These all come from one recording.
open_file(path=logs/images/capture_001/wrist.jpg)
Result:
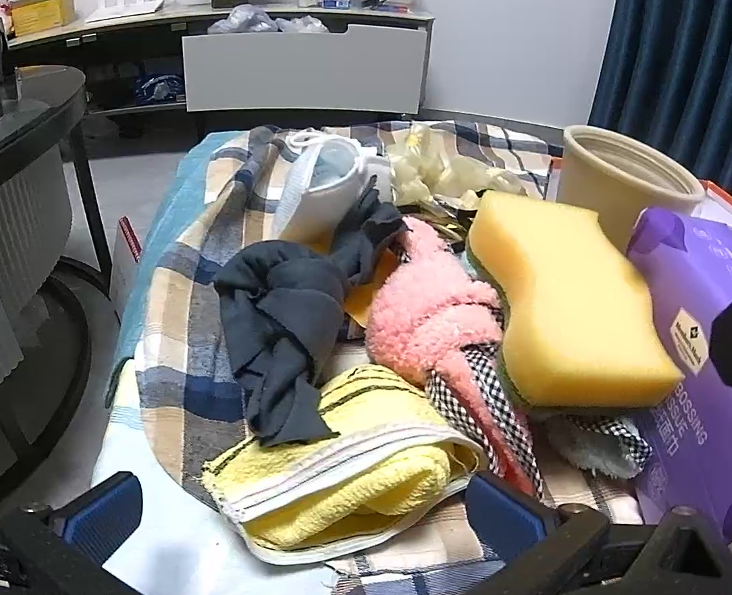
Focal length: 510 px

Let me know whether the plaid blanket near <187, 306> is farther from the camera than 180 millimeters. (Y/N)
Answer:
Y
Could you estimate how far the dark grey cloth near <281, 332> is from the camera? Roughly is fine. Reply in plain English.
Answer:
The z-distance from the camera to the dark grey cloth near <281, 332> is 210 millimeters.
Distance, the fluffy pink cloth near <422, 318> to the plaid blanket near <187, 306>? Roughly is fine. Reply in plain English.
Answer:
A straight line from the fluffy pink cloth near <422, 318> to the plaid blanket near <187, 306> would be 127 millimeters long.
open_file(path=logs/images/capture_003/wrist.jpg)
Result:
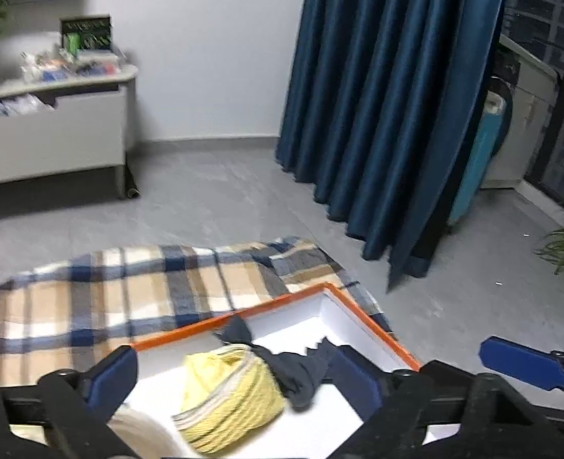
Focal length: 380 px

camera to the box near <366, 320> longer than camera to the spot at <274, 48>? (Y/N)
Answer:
N
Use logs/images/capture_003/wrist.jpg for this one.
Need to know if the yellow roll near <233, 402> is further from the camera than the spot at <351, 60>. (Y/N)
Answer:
N
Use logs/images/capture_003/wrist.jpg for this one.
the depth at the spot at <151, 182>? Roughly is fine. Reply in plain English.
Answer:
From where the picture was taken, the spot at <151, 182> is about 1419 millimeters away.
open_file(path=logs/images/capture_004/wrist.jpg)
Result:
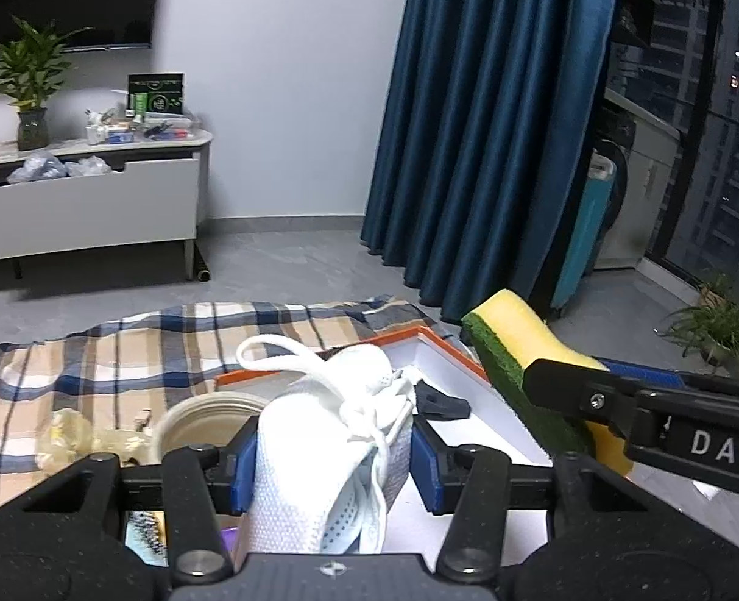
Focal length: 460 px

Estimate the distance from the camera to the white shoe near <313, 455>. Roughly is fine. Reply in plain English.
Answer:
The range from the camera to the white shoe near <313, 455> is 112 millimeters.
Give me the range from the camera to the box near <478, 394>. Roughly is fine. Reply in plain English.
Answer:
From the lens, the box near <478, 394> is about 427 millimeters away.
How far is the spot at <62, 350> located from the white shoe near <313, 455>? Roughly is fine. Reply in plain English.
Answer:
The distance from the spot at <62, 350> to the white shoe near <313, 455> is 428 millimeters.
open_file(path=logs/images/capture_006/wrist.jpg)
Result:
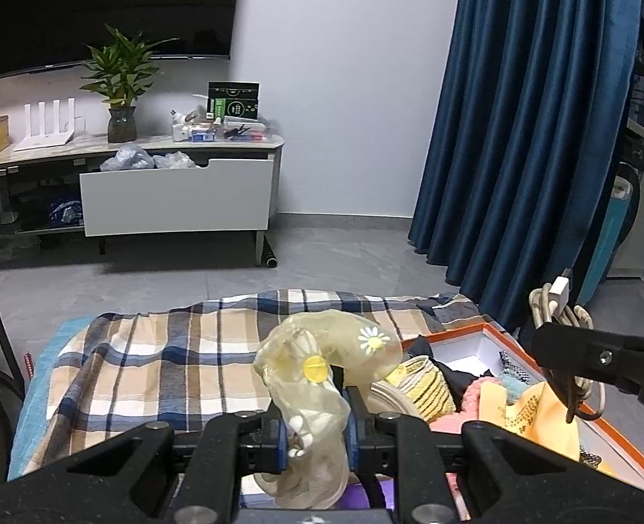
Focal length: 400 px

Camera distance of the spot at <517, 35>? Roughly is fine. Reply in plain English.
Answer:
Along the camera's viewing axis, the spot at <517, 35> is 1128 millimeters out.
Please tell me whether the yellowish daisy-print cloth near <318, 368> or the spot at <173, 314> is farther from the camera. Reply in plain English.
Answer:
As for the yellowish daisy-print cloth near <318, 368> and the spot at <173, 314>, the farther away is the spot at <173, 314>.
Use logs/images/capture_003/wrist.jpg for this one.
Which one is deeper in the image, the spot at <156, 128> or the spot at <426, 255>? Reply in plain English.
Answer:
Depth comparison of the spot at <426, 255> and the spot at <156, 128>: the farther is the spot at <156, 128>.
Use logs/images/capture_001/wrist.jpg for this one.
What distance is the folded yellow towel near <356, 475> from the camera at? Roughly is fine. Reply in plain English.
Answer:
The range from the camera to the folded yellow towel near <356, 475> is 165 millimeters.
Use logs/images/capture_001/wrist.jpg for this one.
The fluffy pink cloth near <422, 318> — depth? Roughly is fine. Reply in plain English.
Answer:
The distance between the lens and the fluffy pink cloth near <422, 318> is 216 millimeters.
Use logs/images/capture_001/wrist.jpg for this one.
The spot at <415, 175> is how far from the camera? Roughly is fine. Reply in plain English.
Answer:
The depth at the spot at <415, 175> is 335 millimeters.
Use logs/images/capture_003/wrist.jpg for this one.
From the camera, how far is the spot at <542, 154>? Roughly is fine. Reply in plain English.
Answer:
Along the camera's viewing axis, the spot at <542, 154> is 2100 millimeters out.
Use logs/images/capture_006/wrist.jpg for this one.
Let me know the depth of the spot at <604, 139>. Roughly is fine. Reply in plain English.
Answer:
The distance from the camera to the spot at <604, 139> is 844 millimeters.
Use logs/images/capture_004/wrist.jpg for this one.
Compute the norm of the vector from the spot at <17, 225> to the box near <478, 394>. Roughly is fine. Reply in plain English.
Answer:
The direct distance between the spot at <17, 225> and the box near <478, 394> works out to 1171 millimeters.
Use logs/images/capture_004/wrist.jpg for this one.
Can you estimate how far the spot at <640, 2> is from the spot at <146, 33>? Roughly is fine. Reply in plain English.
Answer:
The spot at <146, 33> and the spot at <640, 2> sit about 2604 millimeters from each other.
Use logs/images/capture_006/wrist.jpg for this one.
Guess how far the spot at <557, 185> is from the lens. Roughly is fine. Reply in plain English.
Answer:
Relative to the camera, the spot at <557, 185> sits at a depth of 1037 millimeters.
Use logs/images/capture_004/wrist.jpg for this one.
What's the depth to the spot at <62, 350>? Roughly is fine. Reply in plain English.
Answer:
The picture puts the spot at <62, 350> at a depth of 404 millimeters.
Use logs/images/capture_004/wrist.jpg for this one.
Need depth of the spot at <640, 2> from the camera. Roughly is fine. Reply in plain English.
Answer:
The distance between the lens and the spot at <640, 2> is 1896 millimeters.
